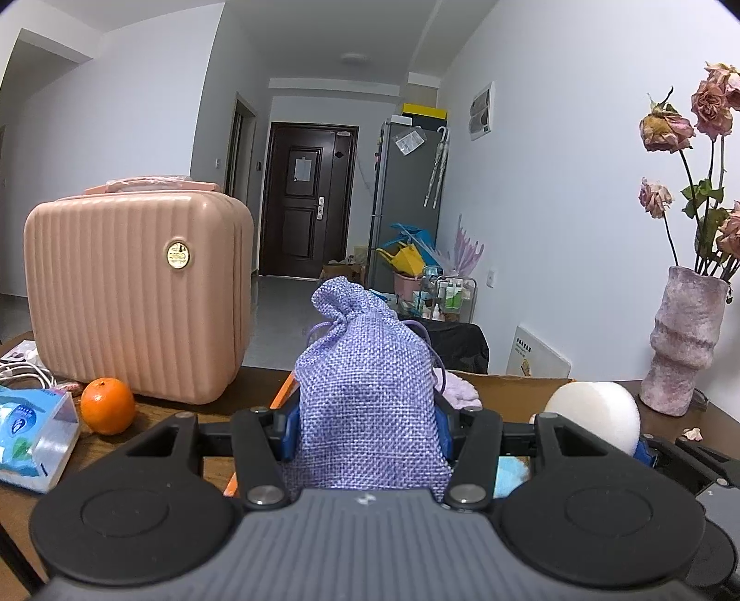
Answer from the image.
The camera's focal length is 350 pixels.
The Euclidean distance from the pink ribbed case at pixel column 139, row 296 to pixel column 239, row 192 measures 363 cm.
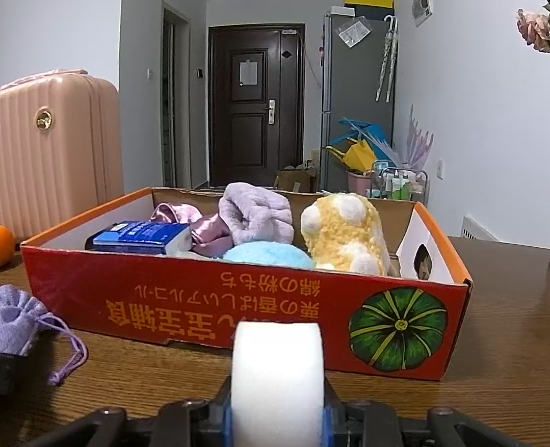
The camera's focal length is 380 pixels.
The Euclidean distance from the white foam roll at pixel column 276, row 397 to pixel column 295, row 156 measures 470 cm.
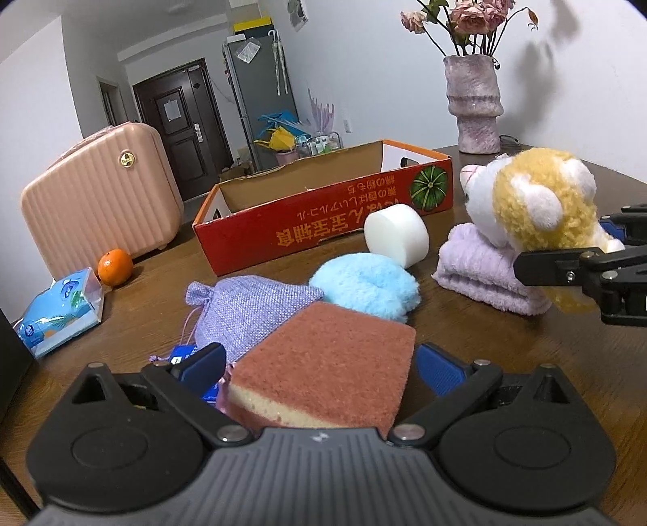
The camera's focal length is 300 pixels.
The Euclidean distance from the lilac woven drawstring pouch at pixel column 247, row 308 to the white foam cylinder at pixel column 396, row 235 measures 14 cm.
